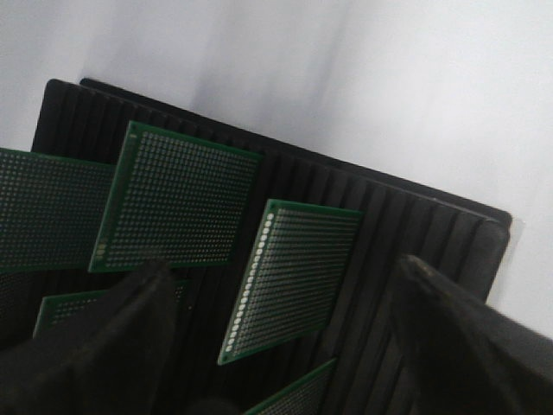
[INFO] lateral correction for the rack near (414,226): right
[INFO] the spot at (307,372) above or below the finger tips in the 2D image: below
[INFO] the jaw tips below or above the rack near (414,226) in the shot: below
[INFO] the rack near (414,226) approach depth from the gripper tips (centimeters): 8.3
